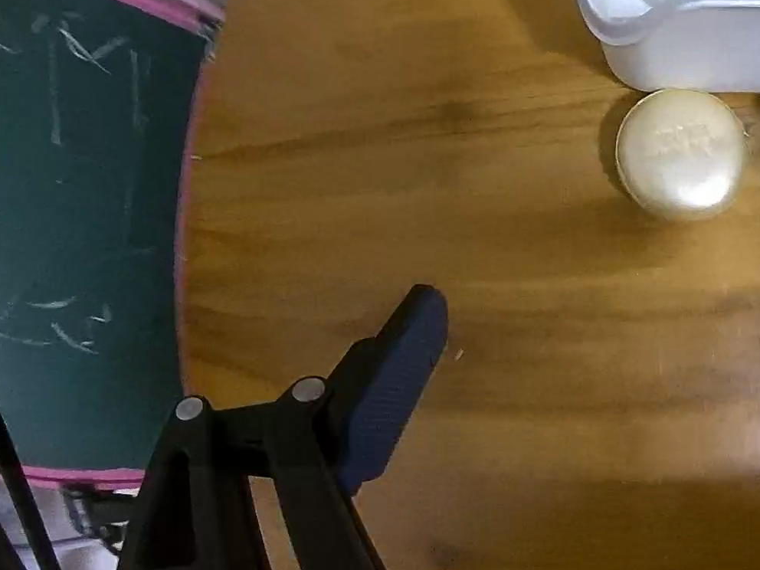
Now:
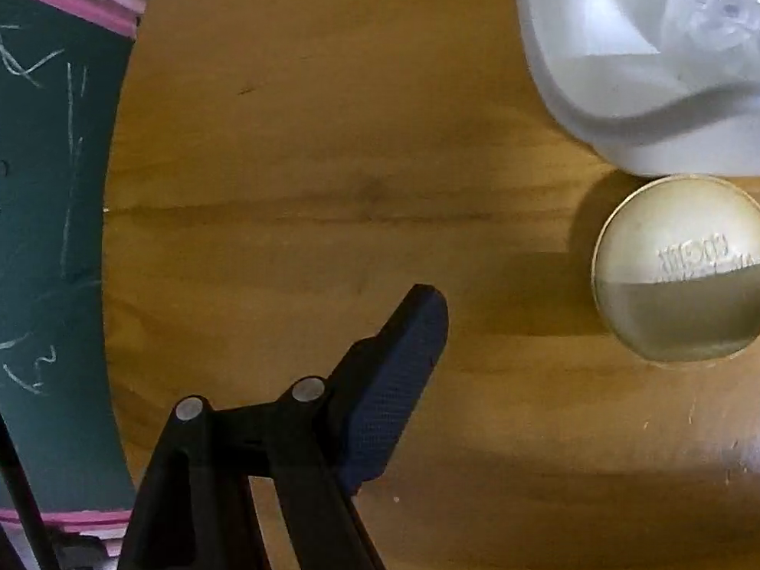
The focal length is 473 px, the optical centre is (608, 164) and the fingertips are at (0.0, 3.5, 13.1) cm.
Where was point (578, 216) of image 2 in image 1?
[604, 122]
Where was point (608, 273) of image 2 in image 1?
[625, 149]
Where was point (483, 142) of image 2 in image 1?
[534, 78]
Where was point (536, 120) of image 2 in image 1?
[574, 60]
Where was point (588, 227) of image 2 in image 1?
[611, 128]
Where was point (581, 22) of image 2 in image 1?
out of view
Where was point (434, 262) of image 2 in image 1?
[500, 159]
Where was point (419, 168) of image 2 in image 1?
[488, 96]
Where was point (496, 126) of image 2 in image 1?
[544, 66]
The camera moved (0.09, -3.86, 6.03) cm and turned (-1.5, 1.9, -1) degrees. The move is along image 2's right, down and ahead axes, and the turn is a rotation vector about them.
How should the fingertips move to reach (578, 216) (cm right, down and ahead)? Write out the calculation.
Same point in image 1: (604, 122)
Lens distortion: small
With the camera's turn undone = (604, 122) rotated by (1.5, -1.9, 1) degrees = (589, 109)
Shift in y = 109 - 216 = -107 px
Pixels from centre = 109 - 164 = -55 px
Depth = (focal length * move down - pixels from centre * move ahead) / shift = (473 * (-3.86) - (-55) * 6.03) / (-107) = (-1825.78 - (-331.65)) / (-107) = -1494.13 / (-107) = 14.0 cm
Right of the camera = (x - centre x) * depth / focal length = (578 - 608) * 14.0 / 473 = -0.9 cm
Down from the camera = (y - centre y) * depth / focal length = (216 - 164) * 14.0 / 473 = 1.5 cm
Offset = (right, down, depth) - fingertips = (-0.9, 1.5, 14.0) - (0.0, 3.5, 13.1) = (-0.9, -2.0, 0.9) cm
Between the fingers? maybe
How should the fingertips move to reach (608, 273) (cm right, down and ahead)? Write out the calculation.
Same point in image 1: (625, 149)
Lens distortion: small
With the camera's turn undone = (625, 149) rotated by (1.5, -1.9, 1) degrees = (610, 137)
Shift in y = 137 - 273 = -136 px
Pixels from centre = 137 - 164 = -27 px
Depth = (focal length * move down - pixels from centre * move ahead) / shift = (473 * (-3.86) - (-27) * 6.03) / (-136) = (-1825.78 - (-162.81)) / (-136) = -1662.97 / (-136) = 12.2 cm
Right of the camera = (x - centre x) * depth / focal length = (608 - 608) * 12.2 / 473 = 0.0 cm
Down from the camera = (y - centre y) * depth / focal length = (273 - 164) * 12.2 / 473 = 2.8 cm
Offset = (right, down, depth) - fingertips = (0.0, 2.8, 12.2) - (0.0, 3.5, 13.1) = (0.0, -0.7, -0.9) cm
Between the fingers? yes
